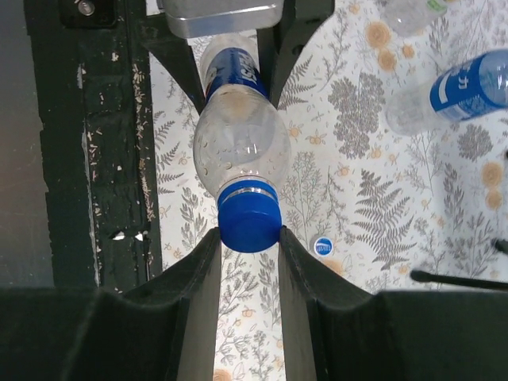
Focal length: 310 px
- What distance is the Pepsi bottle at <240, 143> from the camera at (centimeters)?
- About 17.3 centimeters
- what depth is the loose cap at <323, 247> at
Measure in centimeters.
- About 44.3 centimeters
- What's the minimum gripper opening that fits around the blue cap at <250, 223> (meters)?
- About 0.030 meters
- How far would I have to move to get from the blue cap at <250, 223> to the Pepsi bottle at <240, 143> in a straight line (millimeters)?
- About 53 millimeters
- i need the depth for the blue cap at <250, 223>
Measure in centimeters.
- About 14.1 centimeters
